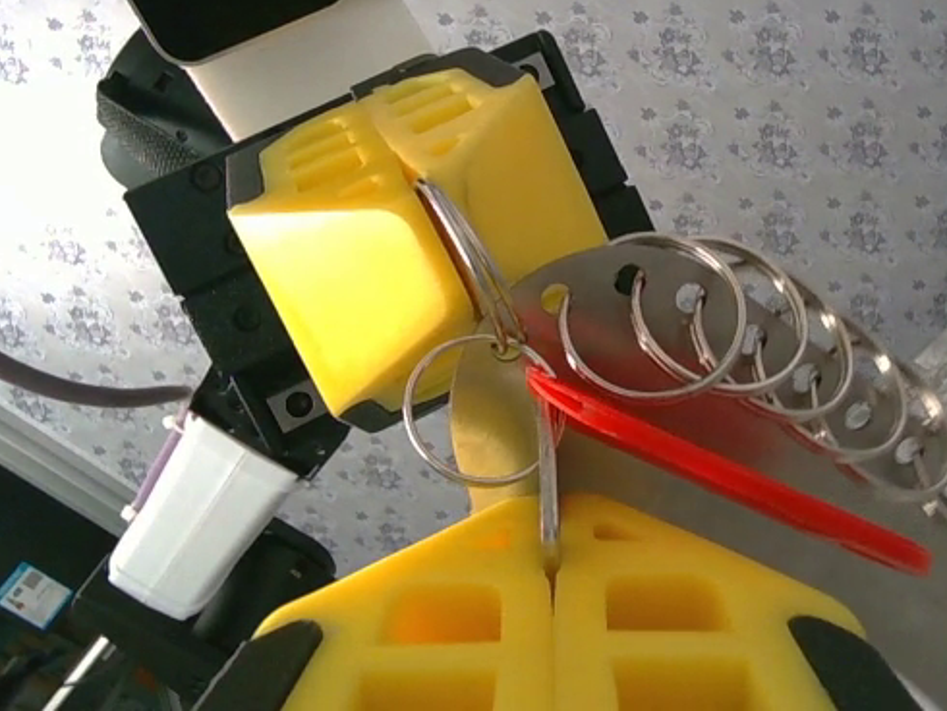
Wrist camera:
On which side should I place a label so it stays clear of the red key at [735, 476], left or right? left
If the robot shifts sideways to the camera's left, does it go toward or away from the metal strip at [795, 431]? away from
